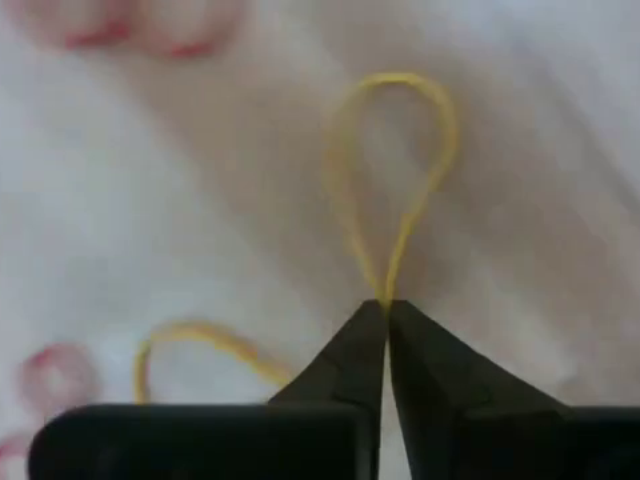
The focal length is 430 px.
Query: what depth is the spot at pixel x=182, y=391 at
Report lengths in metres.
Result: Roughly 0.146 metres
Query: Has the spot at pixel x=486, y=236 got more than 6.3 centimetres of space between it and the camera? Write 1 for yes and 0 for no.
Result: 1
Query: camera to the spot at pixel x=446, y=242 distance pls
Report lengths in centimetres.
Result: Roughly 11.4 centimetres
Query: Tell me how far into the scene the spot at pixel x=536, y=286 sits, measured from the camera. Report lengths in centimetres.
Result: Roughly 11.2 centimetres
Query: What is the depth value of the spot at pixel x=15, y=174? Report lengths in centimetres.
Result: Roughly 13.4 centimetres
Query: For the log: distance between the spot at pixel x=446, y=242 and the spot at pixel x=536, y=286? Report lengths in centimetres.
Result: Roughly 2.7 centimetres
